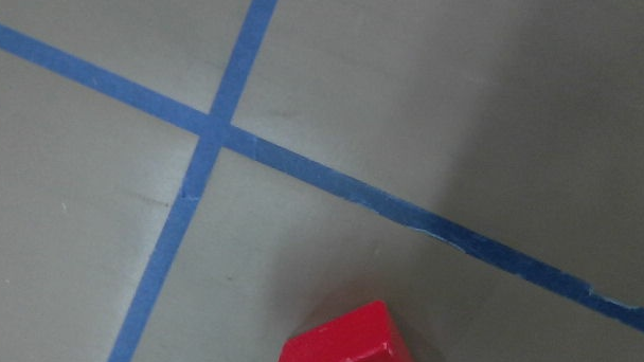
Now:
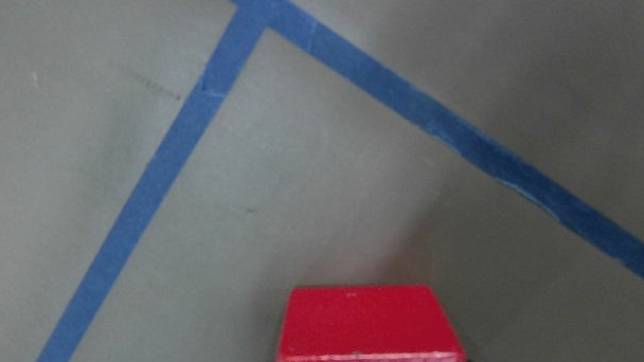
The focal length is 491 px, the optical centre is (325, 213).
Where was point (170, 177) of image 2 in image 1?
[167, 262]
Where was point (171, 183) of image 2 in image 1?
[169, 267]
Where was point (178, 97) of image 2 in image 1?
[166, 205]
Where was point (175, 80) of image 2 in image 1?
[162, 193]
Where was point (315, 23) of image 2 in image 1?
[255, 138]
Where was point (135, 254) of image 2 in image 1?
[149, 324]
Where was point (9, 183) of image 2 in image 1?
[52, 284]
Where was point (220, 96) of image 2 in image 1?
[196, 199]
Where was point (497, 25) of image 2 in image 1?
[385, 119]
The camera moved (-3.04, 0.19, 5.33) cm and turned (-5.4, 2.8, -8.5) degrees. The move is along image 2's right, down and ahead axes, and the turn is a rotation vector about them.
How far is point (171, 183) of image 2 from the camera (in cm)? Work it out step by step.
In image 1: (169, 267)
Lens distortion: small
Without the rotation = (169, 267) rotated by (5.4, -2.8, 8.5) degrees = (140, 195)
Parallax in x = 140 - 171 = -31 px
Pixels from centre = 140 - 325 = -185 px
Depth = (focal length * move right - pixels from centre * move ahead) / parallax = (491 * (-3.04) - (-185) * 5.33) / (-31) = (-1492.64 - (-986.05)) / (-31) = -506.59 / (-31) = 16.3 cm
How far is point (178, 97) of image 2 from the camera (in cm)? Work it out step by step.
In image 1: (166, 205)
Lens distortion: small
Without the rotation = (166, 205) rotated by (5.4, -2.8, 8.5) degrees = (144, 132)
Parallax in y = 132 - 97 = 35 px
Pixels from centre = 132 - 213 = -81 px
Depth = (focal length * move down - pixels from centre * move ahead) / parallax = (491 * 0.19 - (-81) * 5.33) / 35 = (93.29 - (-431.73)) / 35 = 525.02 / 35 = 15.0 cm
